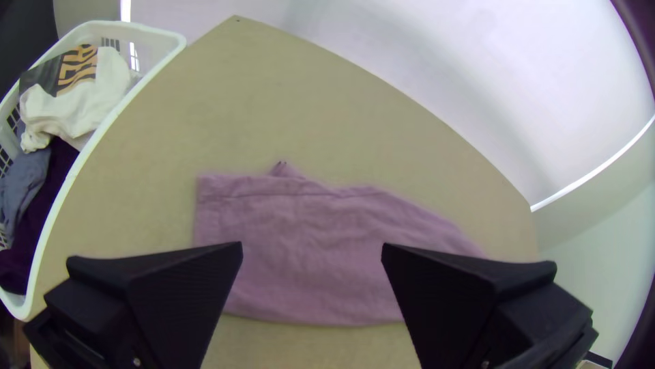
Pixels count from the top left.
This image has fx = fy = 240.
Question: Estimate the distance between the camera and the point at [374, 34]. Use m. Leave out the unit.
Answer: 0.463

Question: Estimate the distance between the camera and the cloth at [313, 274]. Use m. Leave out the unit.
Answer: 0.242

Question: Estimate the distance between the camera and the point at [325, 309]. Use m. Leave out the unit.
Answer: 0.230

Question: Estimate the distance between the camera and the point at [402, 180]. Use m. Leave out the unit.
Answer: 0.362

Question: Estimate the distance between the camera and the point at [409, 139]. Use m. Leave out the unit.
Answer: 0.423

